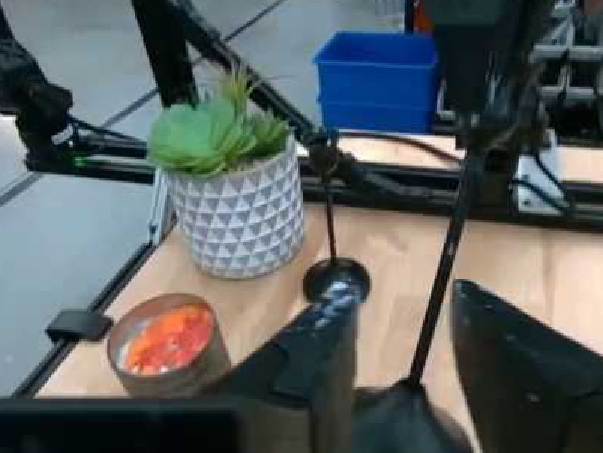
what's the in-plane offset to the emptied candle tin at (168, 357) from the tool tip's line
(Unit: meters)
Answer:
left 0.136 and down 0.147
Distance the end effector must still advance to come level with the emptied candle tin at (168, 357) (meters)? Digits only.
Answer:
0.175
